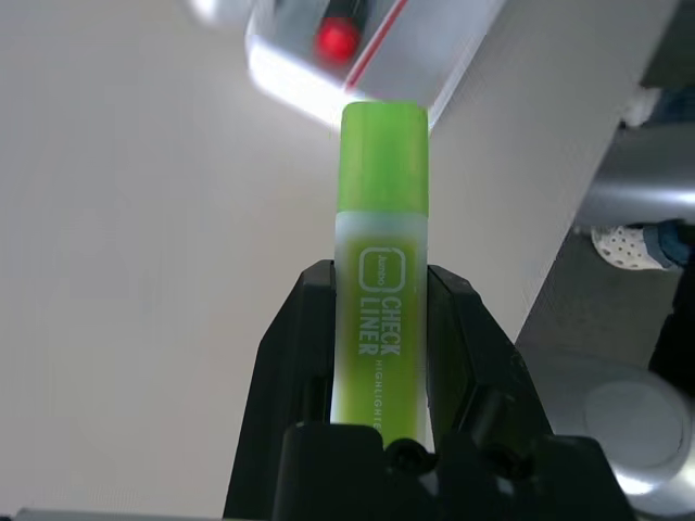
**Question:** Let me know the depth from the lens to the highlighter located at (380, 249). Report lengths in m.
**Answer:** roughly 0.103m

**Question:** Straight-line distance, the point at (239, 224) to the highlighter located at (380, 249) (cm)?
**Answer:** roughly 8.5cm

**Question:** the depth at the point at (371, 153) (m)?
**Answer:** roughly 0.104m

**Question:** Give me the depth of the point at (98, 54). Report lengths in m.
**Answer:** roughly 0.184m

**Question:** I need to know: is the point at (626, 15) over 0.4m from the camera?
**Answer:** no

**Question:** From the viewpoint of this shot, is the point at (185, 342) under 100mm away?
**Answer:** no

